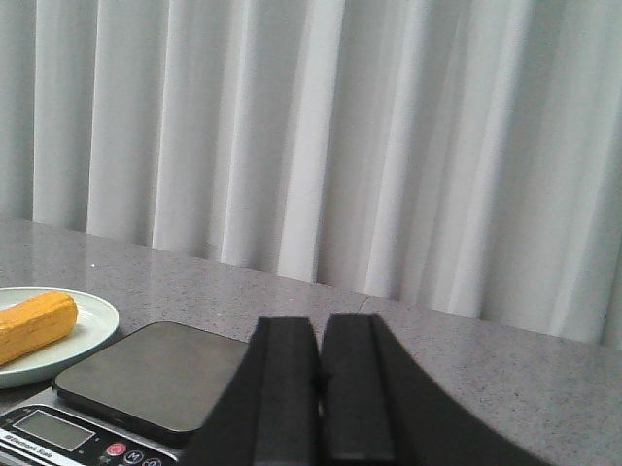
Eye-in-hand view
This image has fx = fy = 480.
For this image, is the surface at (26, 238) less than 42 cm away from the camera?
no

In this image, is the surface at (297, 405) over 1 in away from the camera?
yes

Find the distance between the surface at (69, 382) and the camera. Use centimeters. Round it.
approximately 37 cm

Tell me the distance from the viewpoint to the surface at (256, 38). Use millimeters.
approximately 751 mm

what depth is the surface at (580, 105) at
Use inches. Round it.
approximately 25 in

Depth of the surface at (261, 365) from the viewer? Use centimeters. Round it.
approximately 9 cm

